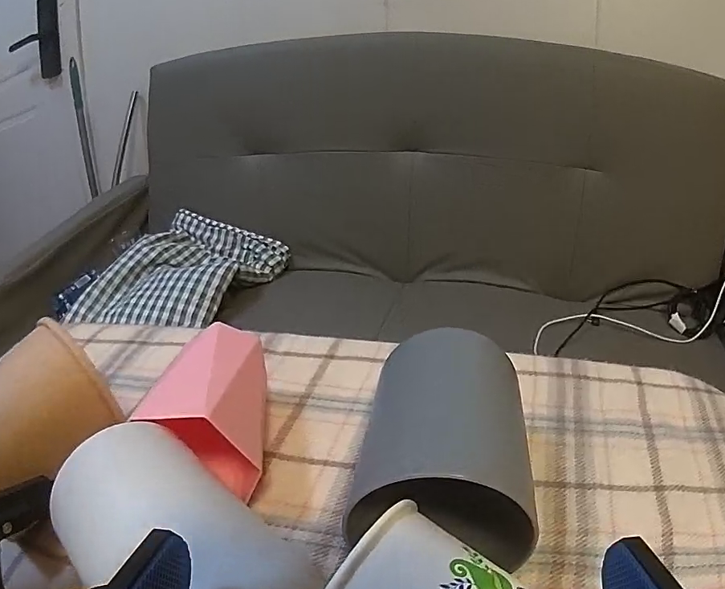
Which one is less deep in the scene, the pink angular cup at column 215, row 400 or point column 273, row 541? point column 273, row 541
Distance from camera: which is greater, the grey sofa at column 440, row 175 or the table at column 641, row 464? the grey sofa
Given 20 inches, is the checked cloth at column 175, row 272 nearer the camera than that? Answer yes or no. no
Estimate, in the real 3D scene, the distance from the table at column 641, row 464 to point column 565, row 434. 1.8 inches
Tell me how far it is between the pink angular cup at column 215, row 400 and point column 345, row 492. 3.1 inches
How far back from the lens is point column 539, row 112? 29.6 inches
What distance is the plain white cup at column 250, row 576 from the camera at? 4.6 inches
Give the depth of the grey cup at column 448, row 432 relative to the camera. 6.4 inches
